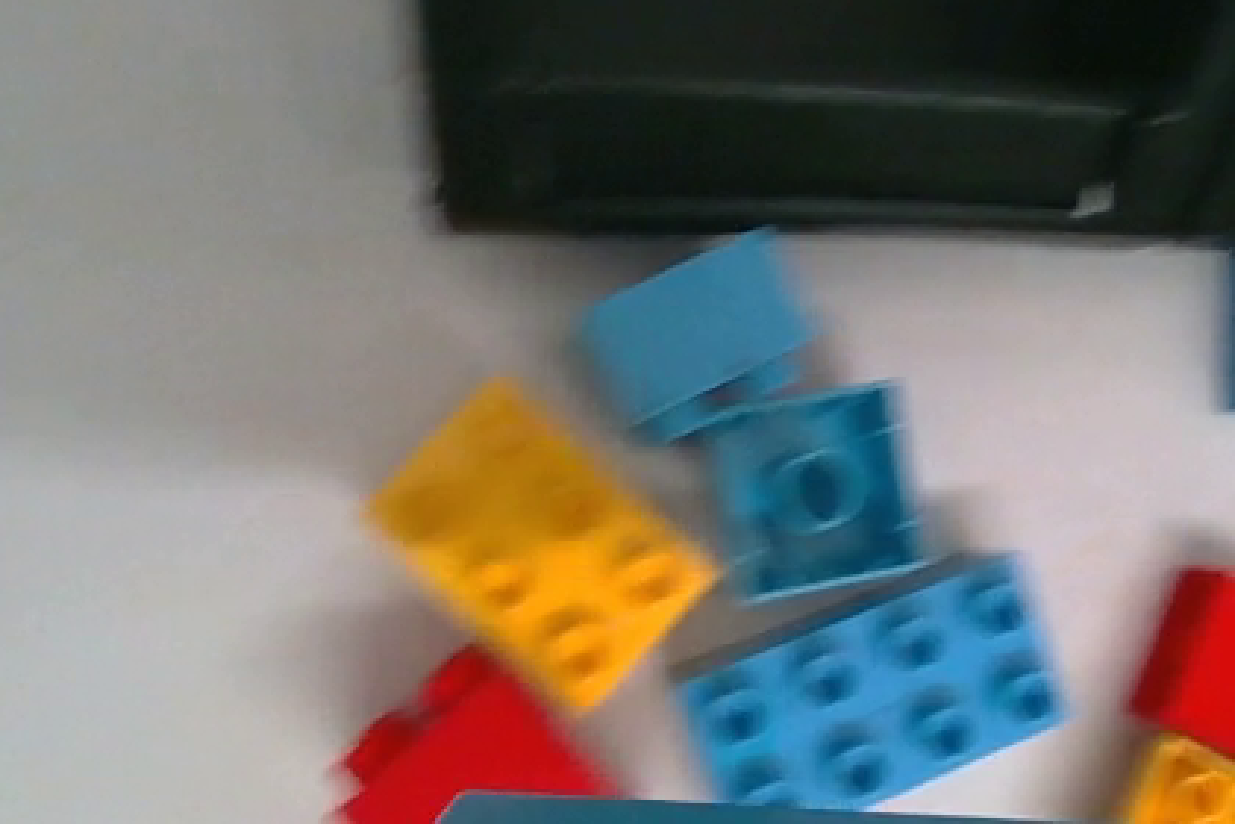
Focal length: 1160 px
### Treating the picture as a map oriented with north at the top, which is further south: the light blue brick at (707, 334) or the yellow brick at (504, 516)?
The yellow brick

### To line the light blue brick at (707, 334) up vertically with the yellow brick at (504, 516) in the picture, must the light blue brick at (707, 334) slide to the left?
Yes

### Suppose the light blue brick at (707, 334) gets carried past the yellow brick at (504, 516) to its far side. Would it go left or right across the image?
Left

